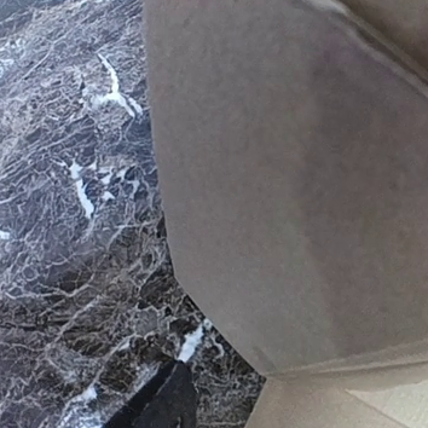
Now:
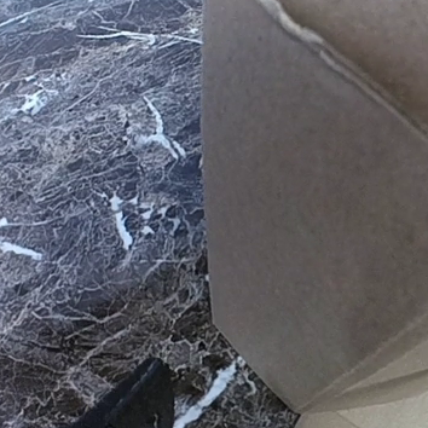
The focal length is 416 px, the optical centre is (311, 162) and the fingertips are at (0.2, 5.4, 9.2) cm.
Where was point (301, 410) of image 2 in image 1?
[269, 375]
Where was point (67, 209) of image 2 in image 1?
[29, 183]
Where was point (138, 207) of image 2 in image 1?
[97, 172]
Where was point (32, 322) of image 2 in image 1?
[6, 303]
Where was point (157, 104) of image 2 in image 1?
[112, 60]
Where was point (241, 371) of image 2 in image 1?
[208, 334]
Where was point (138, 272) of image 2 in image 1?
[101, 241]
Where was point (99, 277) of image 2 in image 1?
[65, 250]
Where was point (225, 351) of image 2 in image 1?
[191, 314]
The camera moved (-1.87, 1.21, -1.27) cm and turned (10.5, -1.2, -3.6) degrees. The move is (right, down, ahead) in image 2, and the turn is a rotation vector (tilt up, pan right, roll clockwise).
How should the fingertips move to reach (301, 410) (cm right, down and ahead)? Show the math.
Same point in image 1: (269, 375)
Lens distortion: too large to triangulate
Depth by eye ~ 16.3 cm
Right of the camera ~ -0.5 cm
Down from the camera ~ 11.1 cm
Offset = (right, down, depth) - fingertips = (-0.5, 11.1, 16.3) - (0.2, 5.4, 9.2) = (-0.7, 5.7, 7.1) cm
Between the fingers? no
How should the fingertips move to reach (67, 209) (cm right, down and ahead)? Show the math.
Same point in image 1: (29, 183)
Lens distortion: too large to triangulate
Depth by eye ~ 22.2 cm
Right of the camera ~ -14.9 cm
Down from the camera ~ 2.9 cm
Offset = (right, down, depth) - fingertips = (-14.9, 2.9, 22.2) - (0.2, 5.4, 9.2) = (-15.1, -2.5, 13.0) cm
Between the fingers? no
